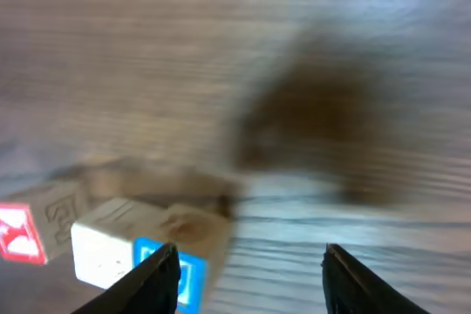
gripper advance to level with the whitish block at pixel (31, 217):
2.9 centimetres
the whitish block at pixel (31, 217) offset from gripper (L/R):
9.6 centimetres to the left
